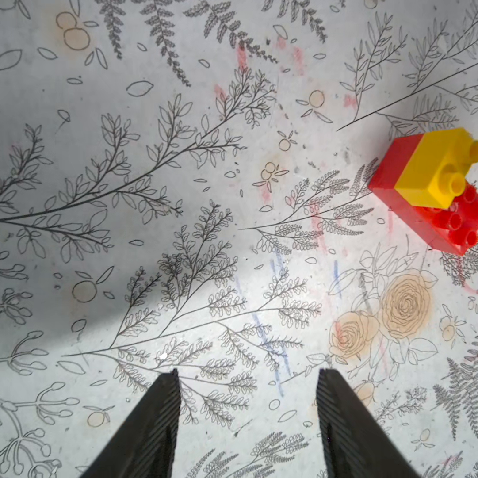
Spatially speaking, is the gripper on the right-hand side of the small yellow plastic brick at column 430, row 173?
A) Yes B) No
B) No

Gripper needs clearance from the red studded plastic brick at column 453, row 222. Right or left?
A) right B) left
B) left

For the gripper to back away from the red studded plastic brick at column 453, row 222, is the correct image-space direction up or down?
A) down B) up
A) down

